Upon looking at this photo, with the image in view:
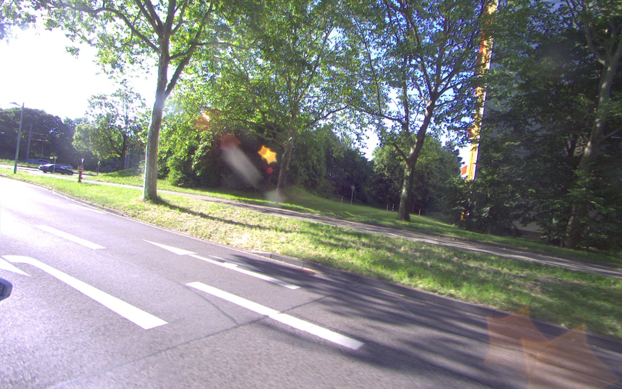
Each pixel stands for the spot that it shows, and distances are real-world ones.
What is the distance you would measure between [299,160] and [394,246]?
24851mm

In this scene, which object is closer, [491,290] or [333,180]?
[491,290]

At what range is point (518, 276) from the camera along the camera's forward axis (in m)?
7.75

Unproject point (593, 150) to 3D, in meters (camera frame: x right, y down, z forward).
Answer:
(12.51, -2.27, 14.24)

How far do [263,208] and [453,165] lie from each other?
39649 mm

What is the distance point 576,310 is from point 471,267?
8.70 feet

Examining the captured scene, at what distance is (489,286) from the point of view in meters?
6.72

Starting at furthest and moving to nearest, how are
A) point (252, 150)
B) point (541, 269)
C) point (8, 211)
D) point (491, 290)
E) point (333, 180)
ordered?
point (333, 180) > point (252, 150) > point (8, 211) > point (541, 269) > point (491, 290)

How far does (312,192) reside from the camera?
41605 millimetres

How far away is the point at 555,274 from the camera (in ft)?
27.0

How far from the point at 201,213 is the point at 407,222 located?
11509 millimetres

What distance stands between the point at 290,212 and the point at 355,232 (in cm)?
673

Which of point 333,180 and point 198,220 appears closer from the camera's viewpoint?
point 198,220

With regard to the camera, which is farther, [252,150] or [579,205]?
[252,150]

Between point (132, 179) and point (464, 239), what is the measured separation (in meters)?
31.1

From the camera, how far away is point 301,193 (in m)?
34.4

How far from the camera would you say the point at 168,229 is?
1086 centimetres

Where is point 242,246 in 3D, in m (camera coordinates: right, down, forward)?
(-1.98, 1.19, 9.09)

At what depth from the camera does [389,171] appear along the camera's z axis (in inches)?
1930

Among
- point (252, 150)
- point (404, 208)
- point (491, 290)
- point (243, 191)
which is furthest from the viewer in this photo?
point (252, 150)

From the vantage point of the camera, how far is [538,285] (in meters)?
7.34

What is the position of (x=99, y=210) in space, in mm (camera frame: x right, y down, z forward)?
(-8974, 278, 13509)

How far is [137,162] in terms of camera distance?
1520 inches
